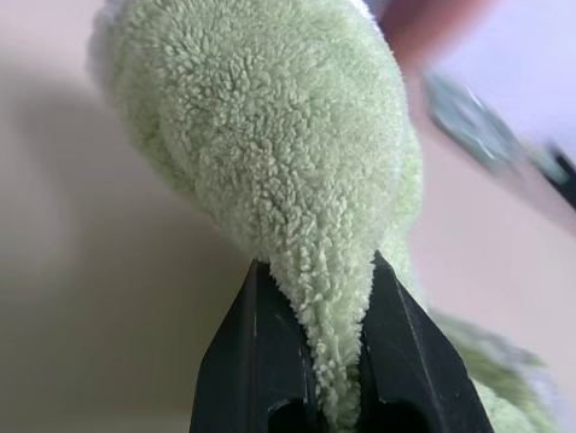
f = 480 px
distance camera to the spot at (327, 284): 7 cm
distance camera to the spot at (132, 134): 9 cm
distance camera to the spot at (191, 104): 8 cm
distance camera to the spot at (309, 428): 6 cm
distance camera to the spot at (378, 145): 8 cm
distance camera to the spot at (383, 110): 9 cm
